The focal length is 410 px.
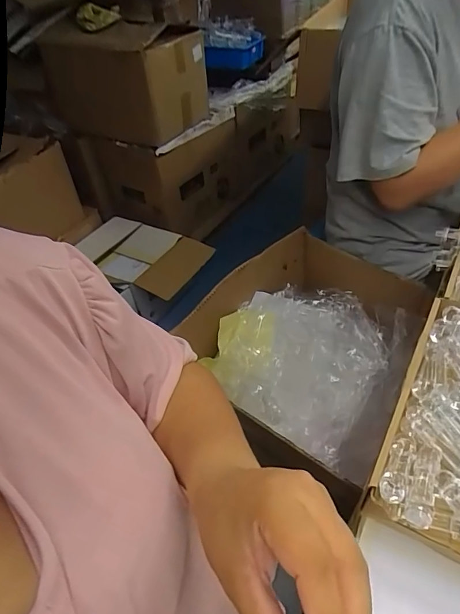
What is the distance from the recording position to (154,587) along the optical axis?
26.3 centimetres

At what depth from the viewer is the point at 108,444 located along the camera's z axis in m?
0.272

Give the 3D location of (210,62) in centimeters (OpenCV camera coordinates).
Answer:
(-10.2, -126.0, 209.7)

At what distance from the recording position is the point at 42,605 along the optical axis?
21.7cm

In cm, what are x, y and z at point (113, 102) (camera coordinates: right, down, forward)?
(-43.0, -75.7, 150.9)

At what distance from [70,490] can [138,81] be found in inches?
57.95

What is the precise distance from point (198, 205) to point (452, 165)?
137.3cm

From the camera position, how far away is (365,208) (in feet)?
2.733

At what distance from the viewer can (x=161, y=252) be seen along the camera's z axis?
1750 mm

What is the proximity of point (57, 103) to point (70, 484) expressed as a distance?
5.750 ft

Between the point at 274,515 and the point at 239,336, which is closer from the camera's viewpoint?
the point at 274,515

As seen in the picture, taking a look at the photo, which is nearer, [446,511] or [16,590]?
[16,590]

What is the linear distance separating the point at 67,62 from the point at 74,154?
1.137 feet

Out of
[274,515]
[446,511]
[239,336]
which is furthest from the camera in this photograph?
[239,336]

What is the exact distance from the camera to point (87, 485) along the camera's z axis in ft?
0.820

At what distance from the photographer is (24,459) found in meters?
0.232

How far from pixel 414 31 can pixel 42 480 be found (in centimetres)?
70.7

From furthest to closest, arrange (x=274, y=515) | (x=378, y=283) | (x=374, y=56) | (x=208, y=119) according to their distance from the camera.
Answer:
1. (x=208, y=119)
2. (x=378, y=283)
3. (x=374, y=56)
4. (x=274, y=515)

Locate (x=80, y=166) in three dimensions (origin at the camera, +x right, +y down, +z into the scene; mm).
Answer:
(-636, -597, 1732)

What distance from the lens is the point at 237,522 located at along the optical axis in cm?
21.2

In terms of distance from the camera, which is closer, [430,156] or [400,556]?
[400,556]

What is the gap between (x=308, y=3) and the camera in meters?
2.134

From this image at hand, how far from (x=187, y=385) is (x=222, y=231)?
5.241 ft
